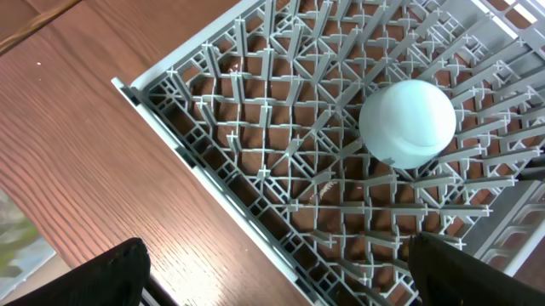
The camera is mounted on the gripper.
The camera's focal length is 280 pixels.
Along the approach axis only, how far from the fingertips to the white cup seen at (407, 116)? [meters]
Around 0.245 m forward.
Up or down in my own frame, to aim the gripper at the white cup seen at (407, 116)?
Go down.
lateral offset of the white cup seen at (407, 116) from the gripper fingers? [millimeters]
Maybe 160 mm right.
